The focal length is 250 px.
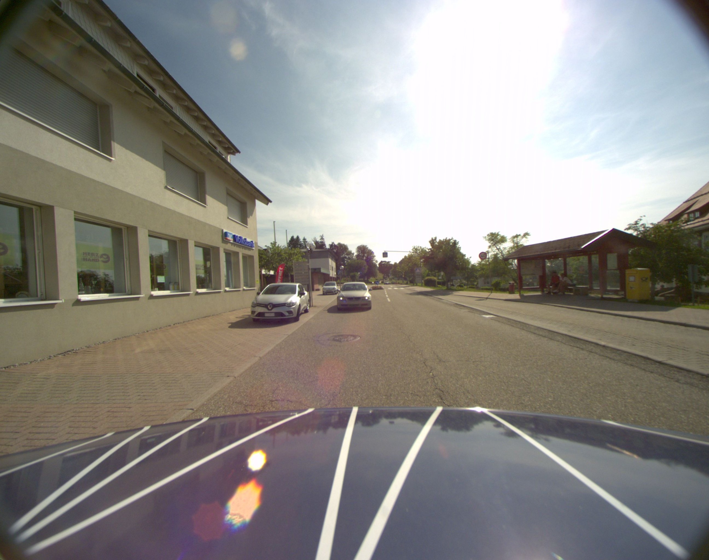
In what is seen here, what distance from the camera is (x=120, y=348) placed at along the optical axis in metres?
6.01

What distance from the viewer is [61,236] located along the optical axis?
5.26 meters

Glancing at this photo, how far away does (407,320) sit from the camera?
9328mm

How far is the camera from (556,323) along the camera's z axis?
25.4ft

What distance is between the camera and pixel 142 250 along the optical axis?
7.21 meters

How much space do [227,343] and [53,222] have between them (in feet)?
14.0

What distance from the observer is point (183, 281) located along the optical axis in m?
9.10

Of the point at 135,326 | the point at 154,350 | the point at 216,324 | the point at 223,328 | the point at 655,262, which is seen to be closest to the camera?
the point at 154,350

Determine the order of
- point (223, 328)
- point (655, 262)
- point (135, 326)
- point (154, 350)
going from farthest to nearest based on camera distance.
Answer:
point (655, 262), point (223, 328), point (135, 326), point (154, 350)

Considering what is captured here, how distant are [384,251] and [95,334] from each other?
36.7m

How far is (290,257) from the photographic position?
19401mm

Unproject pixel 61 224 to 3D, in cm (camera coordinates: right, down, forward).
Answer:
(-622, -122, 526)

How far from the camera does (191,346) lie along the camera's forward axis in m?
6.42

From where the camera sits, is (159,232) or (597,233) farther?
(597,233)

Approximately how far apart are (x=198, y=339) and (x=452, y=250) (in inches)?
1013

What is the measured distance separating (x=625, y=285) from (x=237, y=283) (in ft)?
62.0

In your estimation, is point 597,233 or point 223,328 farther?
point 597,233

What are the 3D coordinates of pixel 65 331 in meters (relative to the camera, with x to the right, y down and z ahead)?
(-6.11, 1.03, 5.24)

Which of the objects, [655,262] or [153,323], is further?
[655,262]

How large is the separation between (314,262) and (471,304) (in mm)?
51031

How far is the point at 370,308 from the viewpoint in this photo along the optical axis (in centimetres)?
1343

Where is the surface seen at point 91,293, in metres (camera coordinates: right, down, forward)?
(-6.61, 0.27, 6.22)

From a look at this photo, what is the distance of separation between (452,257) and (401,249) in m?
15.0
